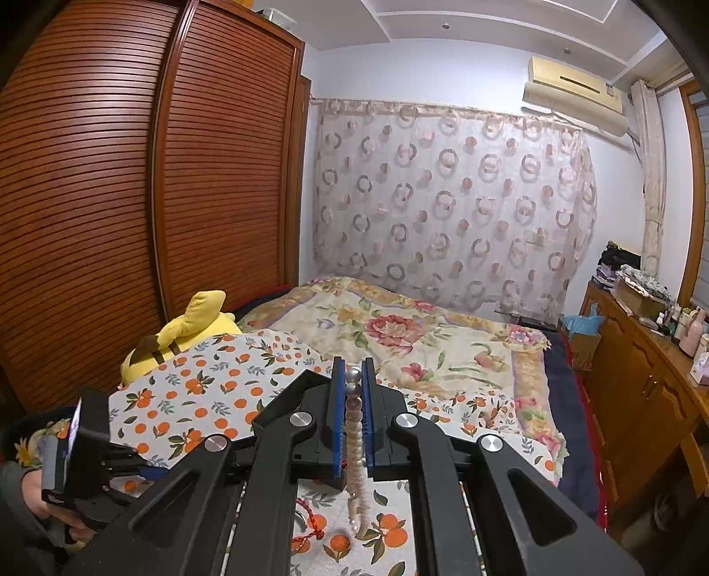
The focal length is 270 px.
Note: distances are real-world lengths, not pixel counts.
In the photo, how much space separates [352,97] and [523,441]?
245.7 cm

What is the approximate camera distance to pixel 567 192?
140.9 cm

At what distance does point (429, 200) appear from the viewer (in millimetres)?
1911

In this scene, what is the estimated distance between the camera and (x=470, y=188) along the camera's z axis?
1.754m

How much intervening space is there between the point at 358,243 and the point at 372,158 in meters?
0.725

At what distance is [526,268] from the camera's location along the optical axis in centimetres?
174.3

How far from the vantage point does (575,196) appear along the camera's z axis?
1.386 m

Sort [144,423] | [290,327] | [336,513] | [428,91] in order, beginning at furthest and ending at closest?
1. [428,91]
2. [290,327]
3. [144,423]
4. [336,513]

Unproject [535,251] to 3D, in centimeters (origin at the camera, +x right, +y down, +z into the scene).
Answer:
(134.7, -35.3, 167.0)

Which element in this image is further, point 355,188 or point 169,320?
point 355,188

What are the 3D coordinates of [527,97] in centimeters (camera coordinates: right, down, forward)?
(124.6, -144.6, 124.1)

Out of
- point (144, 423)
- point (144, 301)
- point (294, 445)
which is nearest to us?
point (294, 445)

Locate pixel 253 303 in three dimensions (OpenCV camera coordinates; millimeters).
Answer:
(-466, 19, 1219)

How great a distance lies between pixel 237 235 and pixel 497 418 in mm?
1180

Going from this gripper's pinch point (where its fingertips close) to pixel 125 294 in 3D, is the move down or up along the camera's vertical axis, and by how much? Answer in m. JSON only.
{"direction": "up", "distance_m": 0.053}

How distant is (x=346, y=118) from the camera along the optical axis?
1.910m

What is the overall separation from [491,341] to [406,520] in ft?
3.578

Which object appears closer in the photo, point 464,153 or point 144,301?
point 144,301

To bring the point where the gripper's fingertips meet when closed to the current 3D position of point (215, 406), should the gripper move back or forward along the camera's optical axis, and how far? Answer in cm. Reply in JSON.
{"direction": "forward", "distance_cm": 23.3}

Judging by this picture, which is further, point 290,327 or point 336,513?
point 290,327

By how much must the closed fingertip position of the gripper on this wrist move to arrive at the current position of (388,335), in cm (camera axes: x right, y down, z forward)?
(15.1, 12.0, 103.5)

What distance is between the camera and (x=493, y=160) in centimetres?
160.6

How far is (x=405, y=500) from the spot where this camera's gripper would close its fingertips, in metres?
0.247

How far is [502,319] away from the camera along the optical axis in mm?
1956

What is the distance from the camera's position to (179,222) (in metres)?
0.786

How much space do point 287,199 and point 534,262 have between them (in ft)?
5.727

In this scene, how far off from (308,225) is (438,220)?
3.699 ft
